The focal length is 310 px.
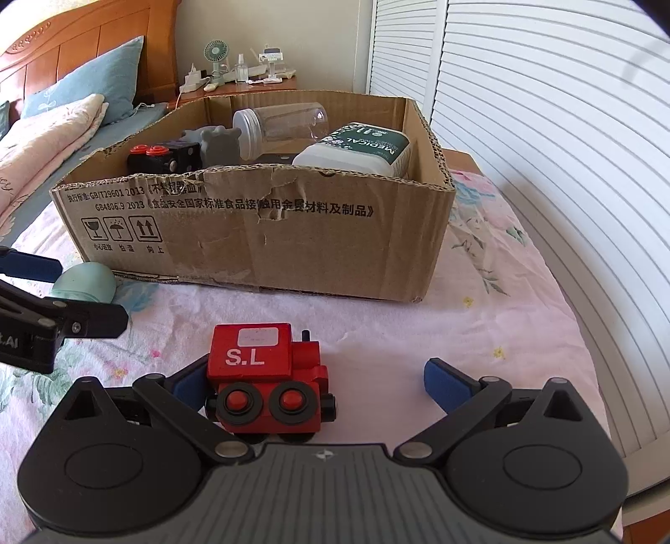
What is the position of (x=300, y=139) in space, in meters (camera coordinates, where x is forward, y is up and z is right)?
(0.324, 0.166, -0.028)

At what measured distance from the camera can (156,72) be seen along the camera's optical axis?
35.48 inches

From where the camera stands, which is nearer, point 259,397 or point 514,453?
point 514,453

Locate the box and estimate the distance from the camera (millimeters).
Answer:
[260,247], 158 millimeters

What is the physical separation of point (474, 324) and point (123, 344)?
8.18 inches

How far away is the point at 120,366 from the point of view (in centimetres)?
14.5

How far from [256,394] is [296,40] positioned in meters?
1.479

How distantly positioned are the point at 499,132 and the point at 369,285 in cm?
43.2

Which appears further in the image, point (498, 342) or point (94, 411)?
point (498, 342)

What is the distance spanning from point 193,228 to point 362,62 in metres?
1.424

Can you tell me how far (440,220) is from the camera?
0.430 feet

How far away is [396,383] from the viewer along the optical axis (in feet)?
0.477

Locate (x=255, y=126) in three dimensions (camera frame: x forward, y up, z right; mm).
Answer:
(254, 146, -63)

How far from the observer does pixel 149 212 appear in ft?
0.489

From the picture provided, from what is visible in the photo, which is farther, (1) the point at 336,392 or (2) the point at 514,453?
(1) the point at 336,392

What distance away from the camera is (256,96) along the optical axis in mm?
310

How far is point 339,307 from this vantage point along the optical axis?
178 millimetres

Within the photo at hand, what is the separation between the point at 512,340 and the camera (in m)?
0.158
